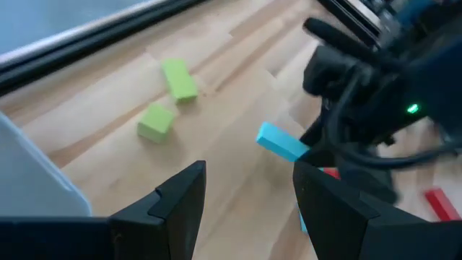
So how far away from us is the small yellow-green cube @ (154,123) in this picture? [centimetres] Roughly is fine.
About 25 centimetres.
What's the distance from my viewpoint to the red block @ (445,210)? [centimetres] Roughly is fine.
About 39 centimetres.
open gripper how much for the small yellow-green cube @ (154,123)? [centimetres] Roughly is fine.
About 3 centimetres.
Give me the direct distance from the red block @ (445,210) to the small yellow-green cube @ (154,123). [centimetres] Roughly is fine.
About 49 centimetres.
